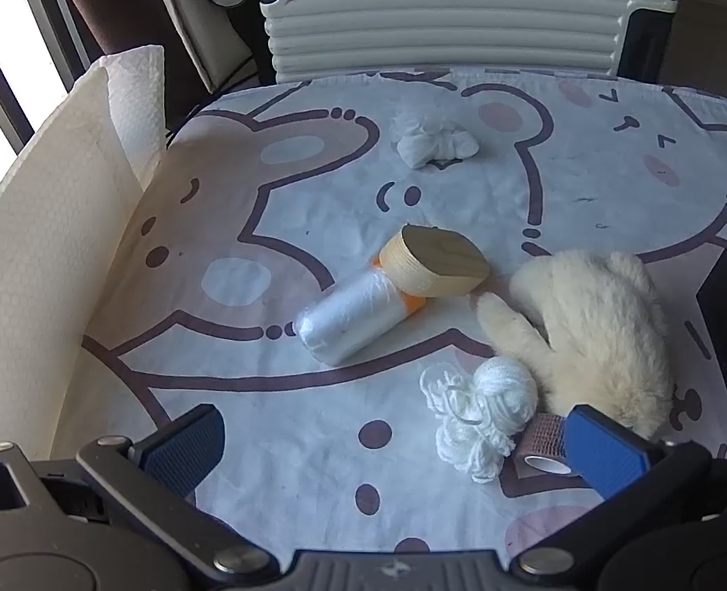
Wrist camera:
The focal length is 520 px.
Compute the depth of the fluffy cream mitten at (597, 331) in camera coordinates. 27 centimetres
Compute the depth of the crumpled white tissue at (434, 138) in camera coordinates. 45 centimetres
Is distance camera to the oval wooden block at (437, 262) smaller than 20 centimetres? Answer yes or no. no
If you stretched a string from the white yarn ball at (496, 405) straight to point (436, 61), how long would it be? 43 centimetres
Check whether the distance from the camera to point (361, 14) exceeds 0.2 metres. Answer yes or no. yes
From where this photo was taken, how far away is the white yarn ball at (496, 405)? 28 centimetres
